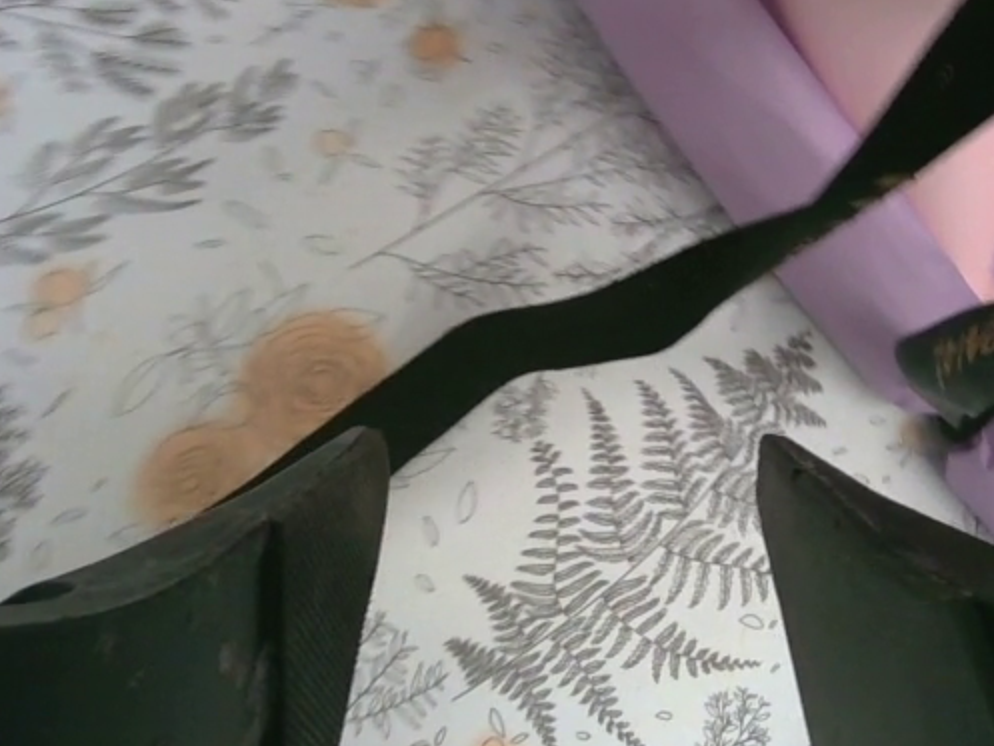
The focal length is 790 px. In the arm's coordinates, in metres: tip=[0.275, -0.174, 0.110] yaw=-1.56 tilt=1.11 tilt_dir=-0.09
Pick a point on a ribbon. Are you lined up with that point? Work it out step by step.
Ribbon: at (591, 321)
Where the gripper would land, going straight down: (508, 481)
Gap right in the image ≈ 0.026 m
Gap up in the image ≈ 0.051 m
Image right, in the arm's axes = (cos(yaw), sin(yaw)) = (cos(-1.56), sin(-1.56)) = (0.011, -1.000)
Image up, in the arm's axes = (-sin(yaw), cos(yaw)) = (1.000, 0.011)
Move = gap right · image right + gap up · image up = 0.026 · (0.011, -1.000) + 0.051 · (1.000, 0.011) = (0.051, -0.025) m
Target = tip + move = (0.275, -0.174) + (0.051, -0.025) = (0.326, -0.199) m
Length of the move = √(0.051² + (-0.025)²) = 0.057 m
Lined up (within 0.02 m)? 0.057 ≥ 0.02, so no
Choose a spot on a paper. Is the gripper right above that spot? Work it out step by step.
Paper: at (689, 51)
Where the gripper would land, going straight down: (508, 481)
Gap right in the image ≈ 0.042 m
Gap up in the image ≈ 0.118 m
Image right, in the arm's axes = (cos(yaw), sin(yaw)) = (cos(-1.56), sin(-1.56)) = (0.011, -1.000)
Image up, in the arm's axes = (-sin(yaw), cos(yaw)) = (1.000, 0.011)
Move = gap right · image right + gap up · image up = 0.042 · (0.011, -1.000) + 0.118 · (1.000, 0.011) = (0.118, -0.041) m
Target = tip + move = (0.275, -0.174) + (0.118, -0.041) = (0.393, -0.215) m
Length of the move = √(0.118² + (-0.041)²) = 0.125 m
Lined up (within 0.02 m)? 0.125 ≥ 0.02, so no
